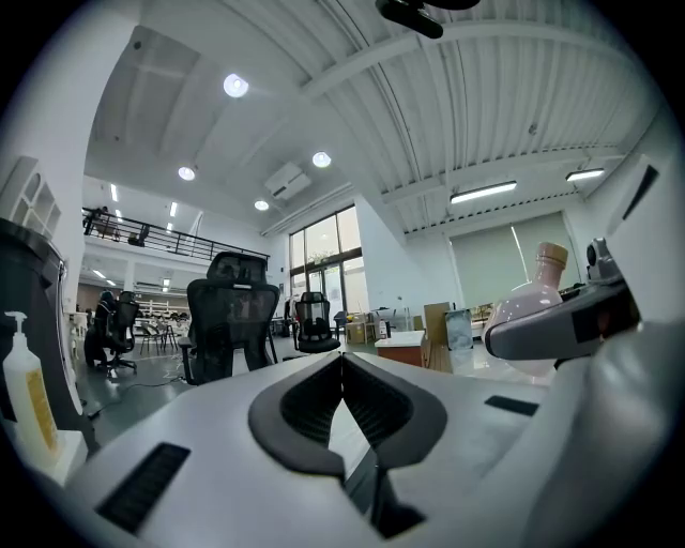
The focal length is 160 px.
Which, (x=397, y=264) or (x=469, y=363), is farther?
(x=397, y=264)

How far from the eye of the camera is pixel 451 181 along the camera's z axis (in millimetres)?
1977

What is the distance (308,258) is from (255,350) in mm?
5355

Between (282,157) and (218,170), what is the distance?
6.944 feet

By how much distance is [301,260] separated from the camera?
6.271 m

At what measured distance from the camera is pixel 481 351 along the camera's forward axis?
7.541 ft

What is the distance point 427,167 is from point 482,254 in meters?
2.894

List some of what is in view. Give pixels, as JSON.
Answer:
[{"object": "bottle", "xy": [532, 302]}]

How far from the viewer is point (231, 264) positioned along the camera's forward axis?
74.3 cm

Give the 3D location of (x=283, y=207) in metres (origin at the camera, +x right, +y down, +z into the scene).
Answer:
(-2.291, -2.659, 6.017)

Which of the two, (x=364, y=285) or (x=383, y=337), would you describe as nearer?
(x=383, y=337)

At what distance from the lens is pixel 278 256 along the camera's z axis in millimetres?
6497

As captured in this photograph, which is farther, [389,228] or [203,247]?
[203,247]

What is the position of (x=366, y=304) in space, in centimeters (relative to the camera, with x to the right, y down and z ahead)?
(77.5, 92.5, 469.1)

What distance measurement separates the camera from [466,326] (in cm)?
279.0

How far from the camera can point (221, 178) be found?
4159 millimetres

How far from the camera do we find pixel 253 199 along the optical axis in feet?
17.782

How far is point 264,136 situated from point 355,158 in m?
3.578
